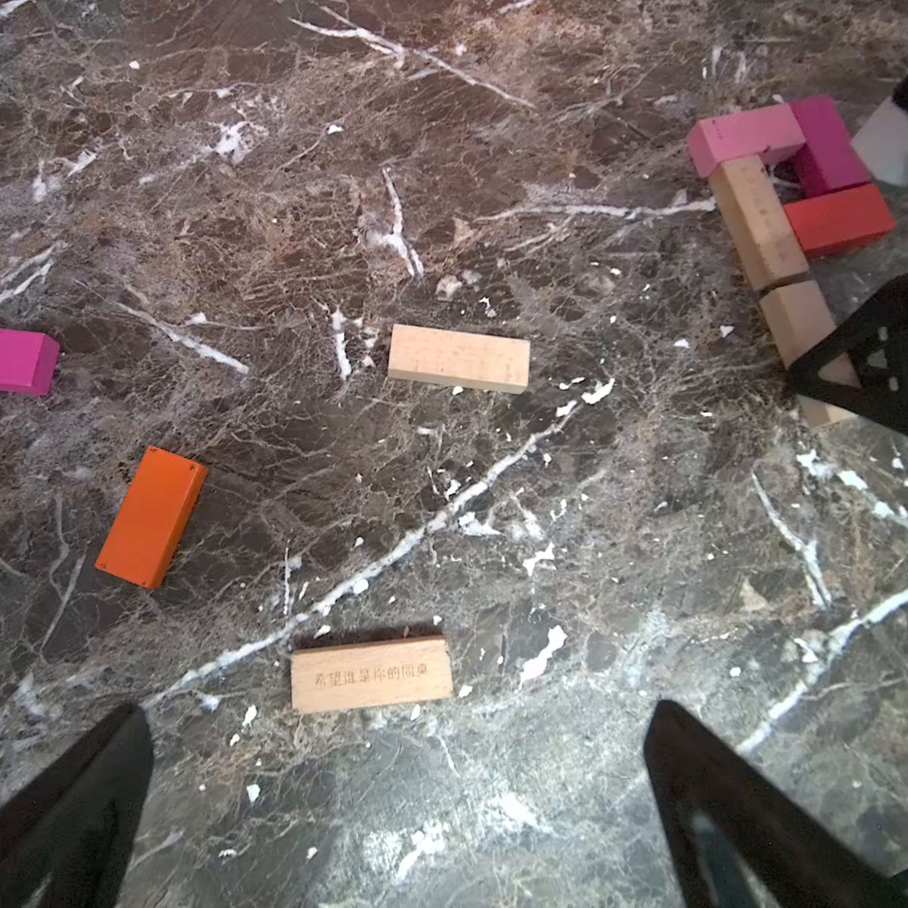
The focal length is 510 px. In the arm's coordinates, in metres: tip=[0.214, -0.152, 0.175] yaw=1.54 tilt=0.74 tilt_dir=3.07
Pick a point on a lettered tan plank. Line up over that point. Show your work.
Lettered tan plank: pixel (369, 673)
Going straight down, the gripper lands at: (379, 644)
Error right in the image ≈ -0.004 m
Error up in the image ≈ -0.011 m
Image right, in the arm's axes = (cos(yaw), sin(yaw)) = (cos(1.54), sin(1.54)) = (0.031, 1.000)
Image up, in the arm's axes = (-sin(yaw), cos(yaw)) = (-1.000, 0.031)
Move = error right * image right + error up * image up = -0.004 * (0.031, 1.000) + (-0.011) * (-1.000, 0.031) = (0.011, -0.004) m
Goal = tip + move = (0.214, -0.152) + (0.011, -0.004) = (0.225, -0.156) m
Length of the move = sqrt(0.011^2 + (-0.004)^2) = 0.012 m
Lined up before the move (within 0.02 m)? 0.012 < 0.02, so yes
